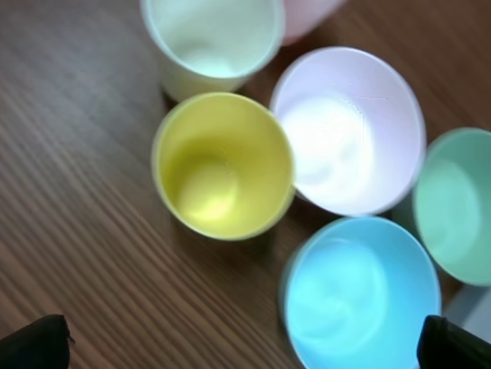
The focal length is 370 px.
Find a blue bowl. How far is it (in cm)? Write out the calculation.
Position in the image: (359, 287)
Edges: (290, 341), (433, 269)
Span in pixels = √((433 − 290)² + (341 − 269)²) = 160 px
Real span ≈ 11.7 cm
Distance = focal length × real span ÷ span in pixels = 370 × 11.7 ÷ 160 = 27.1 cm
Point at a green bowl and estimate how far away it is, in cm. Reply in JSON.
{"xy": [476, 207], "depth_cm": 32.8}
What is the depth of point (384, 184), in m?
0.275
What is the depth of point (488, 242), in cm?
31.2
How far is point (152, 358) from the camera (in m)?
0.252
